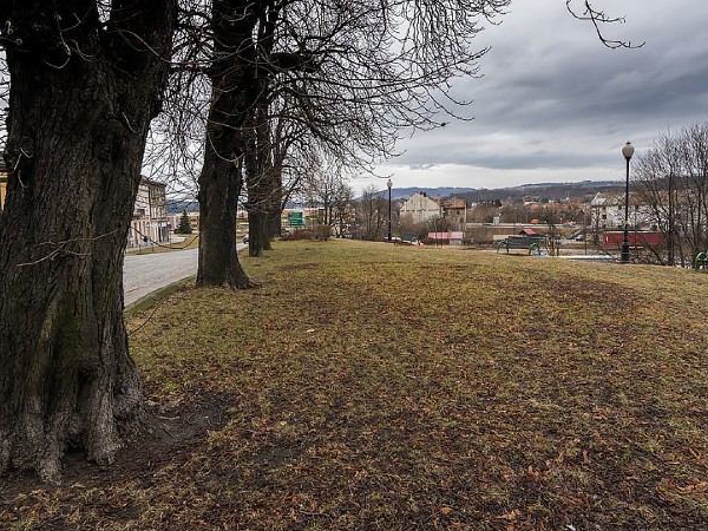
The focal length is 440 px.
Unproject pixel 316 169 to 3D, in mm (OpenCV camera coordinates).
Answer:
(-888, -2336, 10499)

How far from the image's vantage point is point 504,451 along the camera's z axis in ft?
8.92

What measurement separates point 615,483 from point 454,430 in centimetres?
95

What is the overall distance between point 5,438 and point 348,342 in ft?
9.99

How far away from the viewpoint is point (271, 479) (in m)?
2.55

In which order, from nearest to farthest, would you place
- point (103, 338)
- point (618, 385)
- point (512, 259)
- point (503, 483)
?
point (503, 483), point (103, 338), point (618, 385), point (512, 259)

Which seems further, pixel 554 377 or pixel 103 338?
pixel 554 377

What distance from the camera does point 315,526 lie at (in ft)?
7.11

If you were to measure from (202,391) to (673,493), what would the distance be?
3.28 m

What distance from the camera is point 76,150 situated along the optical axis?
2.58 metres

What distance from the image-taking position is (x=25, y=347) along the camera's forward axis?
261 cm

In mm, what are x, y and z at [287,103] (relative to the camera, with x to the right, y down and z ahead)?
(-1196, -2934, 7783)

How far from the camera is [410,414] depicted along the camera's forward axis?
10.7 feet

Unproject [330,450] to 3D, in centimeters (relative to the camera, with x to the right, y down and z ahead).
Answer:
(-14, 114, 283)

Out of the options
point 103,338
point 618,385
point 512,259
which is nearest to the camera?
point 103,338

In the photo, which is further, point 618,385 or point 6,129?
point 618,385

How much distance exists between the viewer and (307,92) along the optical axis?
632 cm

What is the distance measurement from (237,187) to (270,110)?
6.36ft

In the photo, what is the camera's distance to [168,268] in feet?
55.1

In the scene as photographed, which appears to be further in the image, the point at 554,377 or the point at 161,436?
the point at 554,377

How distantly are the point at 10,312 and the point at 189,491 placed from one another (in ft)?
4.76

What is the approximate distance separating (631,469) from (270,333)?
396 cm

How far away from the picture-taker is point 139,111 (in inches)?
111
